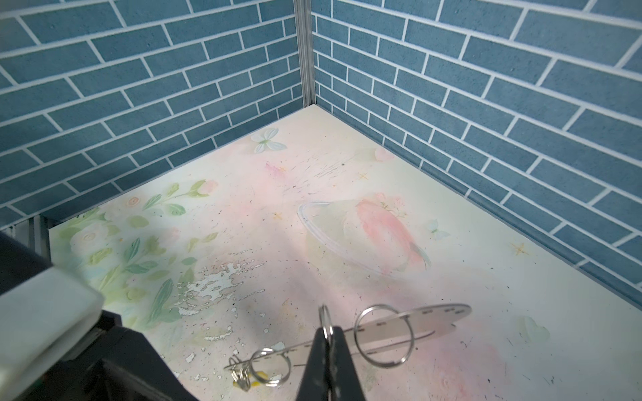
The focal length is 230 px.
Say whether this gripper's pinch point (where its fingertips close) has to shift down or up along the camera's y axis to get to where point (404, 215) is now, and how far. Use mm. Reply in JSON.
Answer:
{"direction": "up", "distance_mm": 39}

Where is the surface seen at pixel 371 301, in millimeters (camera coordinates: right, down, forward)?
(74, 140, 368)

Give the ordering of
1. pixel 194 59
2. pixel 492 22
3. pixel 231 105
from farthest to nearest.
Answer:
pixel 231 105 → pixel 194 59 → pixel 492 22

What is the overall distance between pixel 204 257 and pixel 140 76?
0.381 meters

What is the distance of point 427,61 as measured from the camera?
443 millimetres

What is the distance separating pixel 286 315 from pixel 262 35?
62.6cm

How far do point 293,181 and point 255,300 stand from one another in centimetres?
25.9

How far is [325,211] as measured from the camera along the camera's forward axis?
1.571 ft

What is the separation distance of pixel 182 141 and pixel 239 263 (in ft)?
1.264

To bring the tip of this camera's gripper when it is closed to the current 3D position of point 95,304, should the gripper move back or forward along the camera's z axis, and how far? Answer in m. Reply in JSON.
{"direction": "back", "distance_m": 0.018}

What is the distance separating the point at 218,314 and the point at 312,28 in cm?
69.5

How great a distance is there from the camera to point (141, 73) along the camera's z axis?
0.468 meters

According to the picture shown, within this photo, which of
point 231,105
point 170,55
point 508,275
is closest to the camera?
point 508,275

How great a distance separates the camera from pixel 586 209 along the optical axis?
370mm

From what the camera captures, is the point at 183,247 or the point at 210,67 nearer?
the point at 183,247

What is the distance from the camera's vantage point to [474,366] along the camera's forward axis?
31.5 cm

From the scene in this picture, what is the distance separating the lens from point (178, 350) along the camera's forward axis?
0.330 meters

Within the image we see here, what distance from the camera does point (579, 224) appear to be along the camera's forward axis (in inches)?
15.25

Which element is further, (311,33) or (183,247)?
(311,33)

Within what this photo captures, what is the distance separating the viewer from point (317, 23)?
1.986 ft

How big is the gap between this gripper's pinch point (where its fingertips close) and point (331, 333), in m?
0.009

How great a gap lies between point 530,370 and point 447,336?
11.1cm

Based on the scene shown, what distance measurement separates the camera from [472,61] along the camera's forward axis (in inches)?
15.26

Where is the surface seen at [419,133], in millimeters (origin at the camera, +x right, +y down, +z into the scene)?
(220, -168, 534)

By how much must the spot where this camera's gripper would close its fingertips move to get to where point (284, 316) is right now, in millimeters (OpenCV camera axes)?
(-66, 106, 262)

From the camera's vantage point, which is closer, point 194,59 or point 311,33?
point 194,59

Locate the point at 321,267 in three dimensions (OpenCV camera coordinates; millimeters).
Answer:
(-9, 96, 404)
